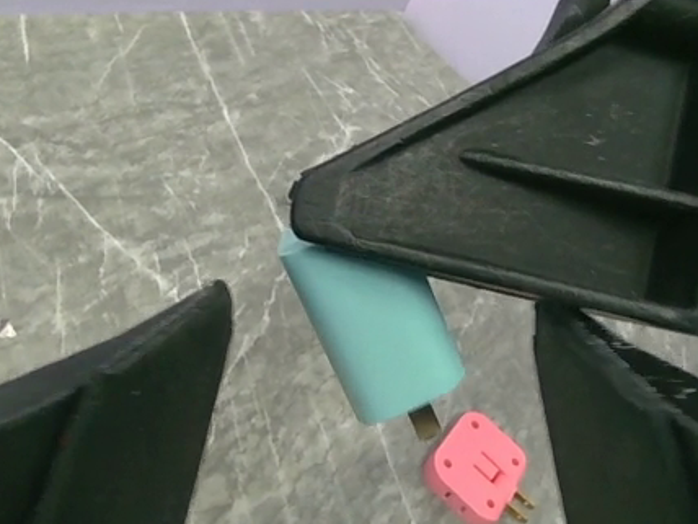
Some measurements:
- Which way should the wrist shift in the image, left or right, to go from hovering above the teal plug near 372,338 to hovering above the pink plug near 480,467?
1) left 2) right
- 2) right
- A helper must lay a rope straight from the camera to one object. Which requires the shortest rope, the teal plug near 372,338 or the pink plug near 480,467?
1) the teal plug 2) the pink plug
- 1) the teal plug
- The pink plug near 480,467 should sit in the middle of the final image. Adding canvas is not allowed, only trimming: which side, left or right?
1) left 2) right
- 1) left
